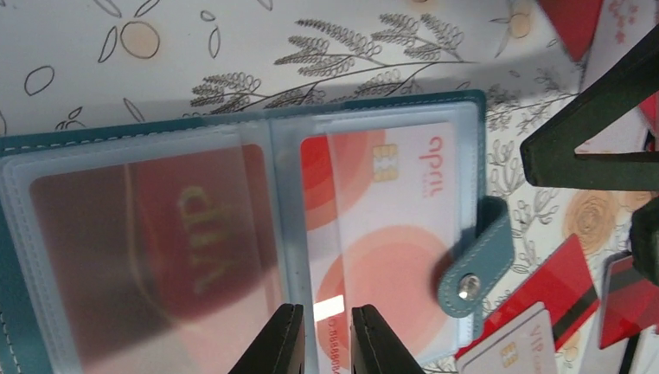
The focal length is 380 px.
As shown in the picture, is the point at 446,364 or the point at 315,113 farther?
the point at 446,364

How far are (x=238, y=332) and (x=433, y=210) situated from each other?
0.074 meters

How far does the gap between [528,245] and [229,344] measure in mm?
136

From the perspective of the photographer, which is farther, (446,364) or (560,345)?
(560,345)

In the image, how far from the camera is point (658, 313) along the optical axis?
0.225 meters

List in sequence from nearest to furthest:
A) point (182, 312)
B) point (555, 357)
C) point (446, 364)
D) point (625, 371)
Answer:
point (182, 312), point (446, 364), point (555, 357), point (625, 371)

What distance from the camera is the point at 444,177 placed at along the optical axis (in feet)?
0.417

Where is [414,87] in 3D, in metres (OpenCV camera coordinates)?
(0.030, -0.034, 0.131)

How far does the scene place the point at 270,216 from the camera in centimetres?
10.6

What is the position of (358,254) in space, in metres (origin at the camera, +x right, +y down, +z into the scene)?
(0.009, 0.022, 0.119)

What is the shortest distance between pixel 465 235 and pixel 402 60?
0.218 feet

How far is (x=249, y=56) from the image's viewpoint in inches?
4.21

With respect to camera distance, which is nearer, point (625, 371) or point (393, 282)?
point (393, 282)

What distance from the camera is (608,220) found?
0.623 feet

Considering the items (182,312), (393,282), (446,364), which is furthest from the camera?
(446,364)

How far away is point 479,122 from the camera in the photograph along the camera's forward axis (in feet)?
0.465

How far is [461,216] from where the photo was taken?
0.134 metres

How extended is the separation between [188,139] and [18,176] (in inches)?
1.47

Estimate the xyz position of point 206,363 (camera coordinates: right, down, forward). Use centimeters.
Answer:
(-3.5, 5.1, 10.6)

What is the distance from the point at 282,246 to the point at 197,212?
0.026m

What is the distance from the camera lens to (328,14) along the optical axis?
0.114 meters

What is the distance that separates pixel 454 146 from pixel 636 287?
16.8 centimetres

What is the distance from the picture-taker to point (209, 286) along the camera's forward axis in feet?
0.336
